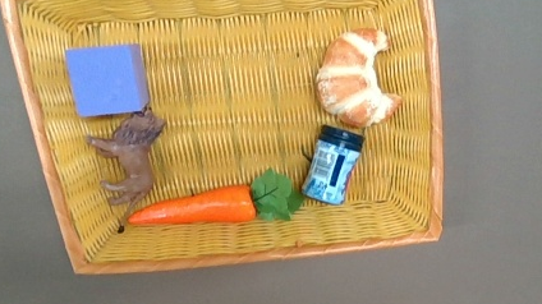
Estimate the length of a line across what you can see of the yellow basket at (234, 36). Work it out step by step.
Real span ~ 39.1 cm
Edge pixels: (34, 130), (440, 96)
Span in the image = sqrt((440 - 34)**2 + (130 - 96)**2) = 407 px
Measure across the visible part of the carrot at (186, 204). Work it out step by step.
Real span ~ 11.7 cm
Edge pixels: (148, 206), (253, 203)
Span in the image = sqrt((253 - 148)**2 + (206 - 203)**2) = 105 px
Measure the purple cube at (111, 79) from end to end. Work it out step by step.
Real span ~ 6.7 cm
Edge pixels: (70, 83), (144, 76)
Span in the image = sqrt((144 - 70)**2 + (83 - 76)**2) = 74 px
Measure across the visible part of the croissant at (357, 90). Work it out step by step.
Real span ~ 9.3 cm
Edge pixels: (345, 33), (365, 125)
Span in the image = sqrt((365 - 345)**2 + (125 - 33)**2) = 94 px
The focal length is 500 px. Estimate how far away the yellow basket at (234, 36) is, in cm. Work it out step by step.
Depth = focal length * real span / span in the image = 500 * 39.1 / 407 = 48.0 cm
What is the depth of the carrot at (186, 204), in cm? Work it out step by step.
Depth = focal length * real span / span in the image = 500 * 11.7 / 105 = 55.7 cm
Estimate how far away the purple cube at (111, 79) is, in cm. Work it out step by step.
Depth = focal length * real span / span in the image = 500 * 6.7 / 74 = 45.3 cm
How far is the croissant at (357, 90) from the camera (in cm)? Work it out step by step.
Depth = focal length * real span / span in the image = 500 * 9.3 / 94 = 49.5 cm
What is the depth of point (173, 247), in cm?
52.8
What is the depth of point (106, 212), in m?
0.538
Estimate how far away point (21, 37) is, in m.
0.442
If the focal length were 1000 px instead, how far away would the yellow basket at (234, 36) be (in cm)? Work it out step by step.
Depth = focal length * real span / span in the image = 1000 * 39.1 / 407 = 96.1 cm
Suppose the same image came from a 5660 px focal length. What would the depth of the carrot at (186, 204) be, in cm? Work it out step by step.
Depth = focal length * real span / span in the image = 5660 * 11.7 / 105 = 630.7 cm
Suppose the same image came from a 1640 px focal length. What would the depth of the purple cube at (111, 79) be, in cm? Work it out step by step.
Depth = focal length * real span / span in the image = 1640 * 6.7 / 74 = 148.5 cm
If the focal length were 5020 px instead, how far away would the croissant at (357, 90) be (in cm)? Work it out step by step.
Depth = focal length * real span / span in the image = 5020 * 9.3 / 94 = 496.7 cm
